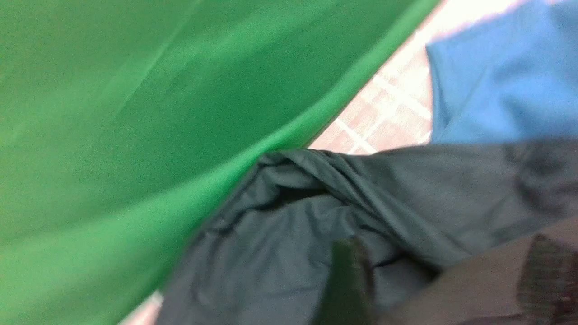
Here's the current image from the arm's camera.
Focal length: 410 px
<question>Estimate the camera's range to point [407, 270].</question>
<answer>I'd estimate 25.4 cm.</answer>
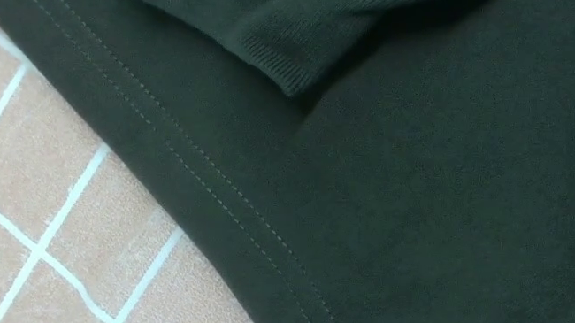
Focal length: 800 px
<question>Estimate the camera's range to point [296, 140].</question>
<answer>I'd estimate 23.2 cm.</answer>
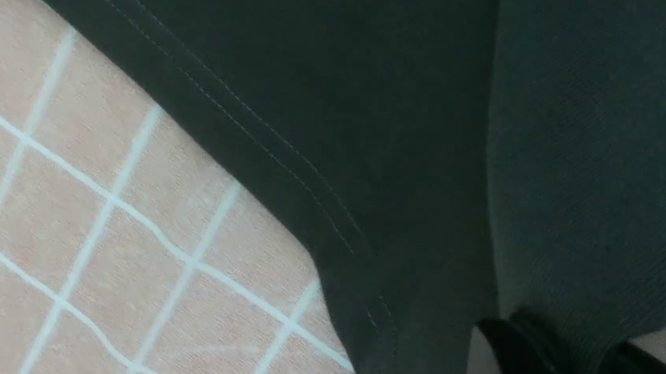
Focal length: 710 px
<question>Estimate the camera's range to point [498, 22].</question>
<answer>I'd estimate 19.6 cm.</answer>
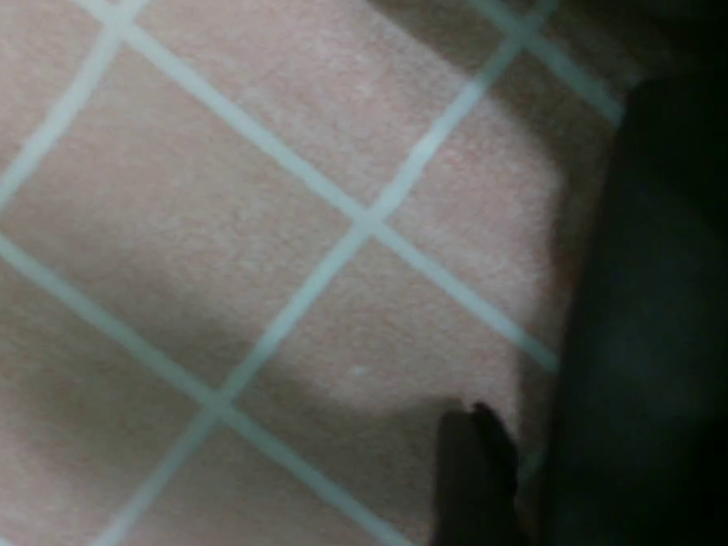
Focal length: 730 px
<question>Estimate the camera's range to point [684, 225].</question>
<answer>I'd estimate 10.4 cm.</answer>
